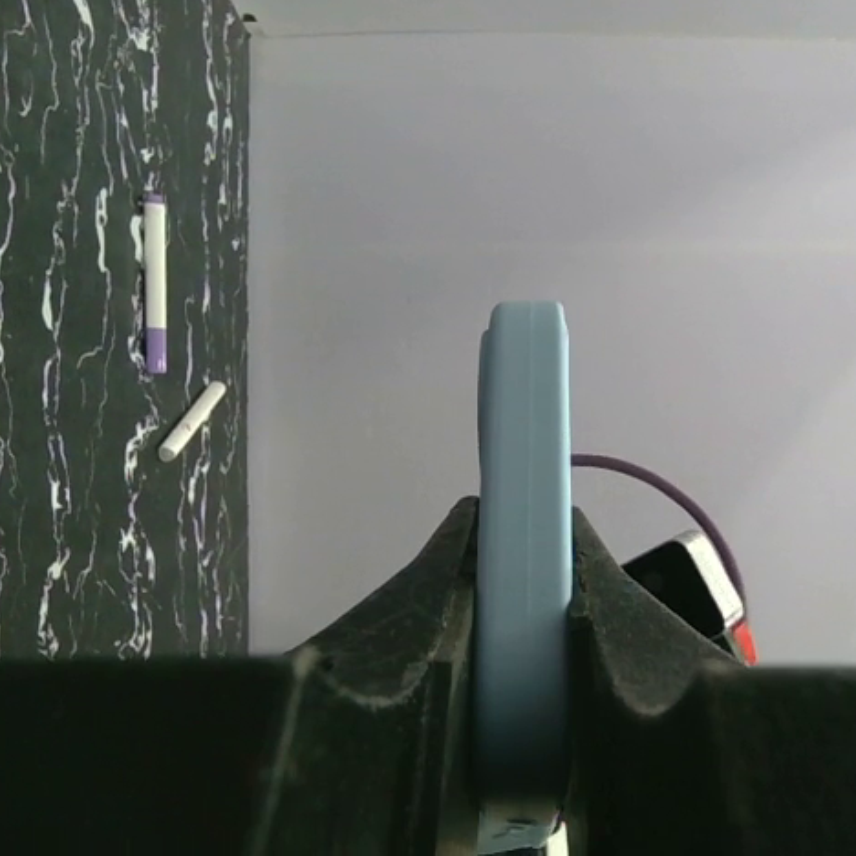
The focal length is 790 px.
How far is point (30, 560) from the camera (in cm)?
39.3
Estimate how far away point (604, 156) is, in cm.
83.9
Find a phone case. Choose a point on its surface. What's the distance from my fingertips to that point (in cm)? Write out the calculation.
Where the fingertips would meet: pixel (520, 519), depth: about 14.9 cm
Phone case: pixel (524, 399), depth: about 11.2 cm
Forward = object depth - fingertip depth = 11.2 - 14.9 = -3.7 cm
Right of the fingertips: about 0.1 cm
Down from the fingertips: about -2.1 cm
Total distance = sqrt(forward^2 + right^2 + down^2) = sqrt((-3.7)^2 + 0.1^2 + (-2.1)^2) = 4.3 cm
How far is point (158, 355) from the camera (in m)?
0.536
